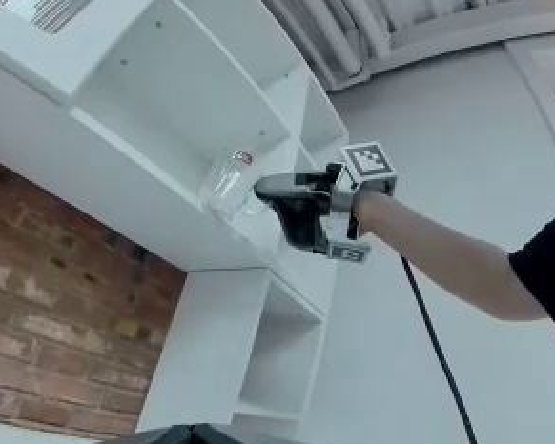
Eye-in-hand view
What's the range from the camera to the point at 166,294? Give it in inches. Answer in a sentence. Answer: That's 26.7 inches.
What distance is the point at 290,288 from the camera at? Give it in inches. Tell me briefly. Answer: Maybe 23.4 inches.
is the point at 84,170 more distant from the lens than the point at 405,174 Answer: no
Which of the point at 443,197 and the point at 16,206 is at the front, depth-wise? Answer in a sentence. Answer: The point at 16,206 is nearer the lens.
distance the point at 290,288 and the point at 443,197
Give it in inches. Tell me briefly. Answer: Estimated: 35.4 inches.
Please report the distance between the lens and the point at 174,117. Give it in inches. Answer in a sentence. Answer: The depth is 26.4 inches.
